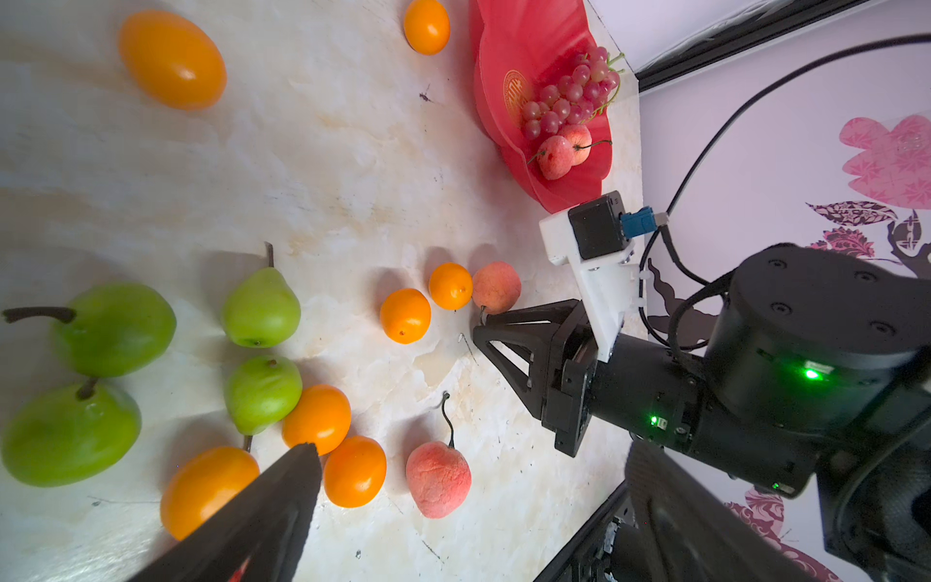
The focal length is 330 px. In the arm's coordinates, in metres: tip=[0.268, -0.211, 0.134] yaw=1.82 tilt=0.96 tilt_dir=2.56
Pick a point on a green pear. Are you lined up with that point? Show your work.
Green pear: pixel (263, 386)
Where the gripper would land if it went straight down: (323, 406)
Offset right in the picture ≈ -0.027 m
Offset up in the picture ≈ 0.012 m
Picture right, in the arm's axes = (cos(yaw), sin(yaw)) = (cos(1.82), sin(1.82)) = (-0.247, 0.969)
Picture up, in the arm's axes = (-sin(yaw), cos(yaw)) = (-0.969, -0.247)
Move = offset right * picture right + offset up * picture up = -0.027 * (-0.247, 0.969) + 0.012 * (-0.969, -0.247) = (-0.005, -0.029) m
Goal = tip + move = (0.268, -0.211) + (-0.005, -0.029) = (0.263, -0.240) m
Length of the move = sqrt((-0.005)^2 + (-0.029)^2) = 0.029 m
Lined up (within 0.02 m)? 0.029 >= 0.02, so no
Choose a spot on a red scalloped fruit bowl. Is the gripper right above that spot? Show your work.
Red scalloped fruit bowl: pixel (528, 35)
Where the gripper would land if it went straight down: (323, 406)
Offset right in the picture ≈ 0.207 m
Offset up in the picture ≈ 0.327 m
Picture right, in the arm's axes = (cos(yaw), sin(yaw)) = (cos(1.82), sin(1.82)) = (-0.247, 0.969)
Picture up, in the arm's axes = (-sin(yaw), cos(yaw)) = (-0.969, -0.247)
Move = offset right * picture right + offset up * picture up = 0.207 * (-0.247, 0.969) + 0.327 * (-0.969, -0.247) = (-0.368, 0.120) m
Goal = tip + move = (0.268, -0.211) + (-0.368, 0.120) = (-0.100, -0.091) m
Length of the move = sqrt((-0.368)^2 + 0.120^2) = 0.387 m
Lined up (within 0.02 m)? 0.387 >= 0.02, so no
